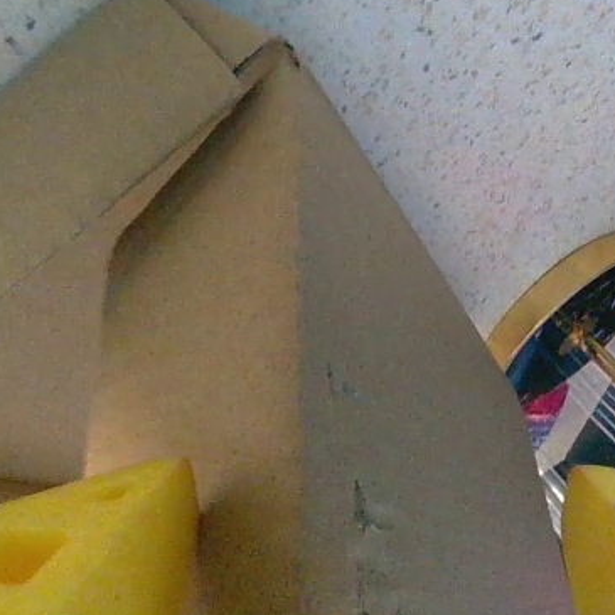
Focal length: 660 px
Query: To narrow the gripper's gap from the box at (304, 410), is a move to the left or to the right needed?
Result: left
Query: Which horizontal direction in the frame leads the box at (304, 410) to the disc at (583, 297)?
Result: right
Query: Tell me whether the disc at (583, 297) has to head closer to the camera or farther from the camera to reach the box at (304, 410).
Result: closer
